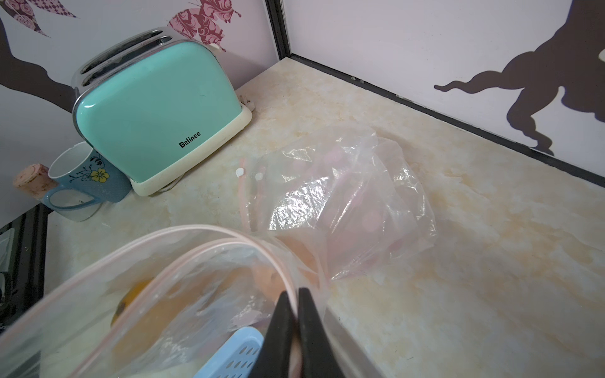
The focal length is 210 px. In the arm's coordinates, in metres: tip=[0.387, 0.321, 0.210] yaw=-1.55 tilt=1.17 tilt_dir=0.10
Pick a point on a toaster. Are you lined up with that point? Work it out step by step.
Toaster: pixel (158, 108)
Spot straight below the gripper: (296, 302)
Gap right in the picture ≈ -0.243 m
Gap up in the picture ≈ 0.292 m
Picture right, in the arm's axes = (cos(yaw), sin(yaw)) = (cos(-1.55), sin(-1.55)) = (0.021, -1.000)
Picture up, in the arm's axes = (-sin(yaw), cos(yaw)) = (1.000, 0.021)
Move = gap right × picture right + gap up × picture up = -0.243 × (0.021, -1.000) + 0.292 × (1.000, 0.021) = (0.287, 0.249) m
Target = tip + move = (0.387, 0.321) + (0.287, 0.249) = (0.674, 0.570) m
Length of the move = √(0.287² + 0.249²) = 0.380 m
Lined up (within 0.02 m)? 0.380 ≥ 0.02, so no
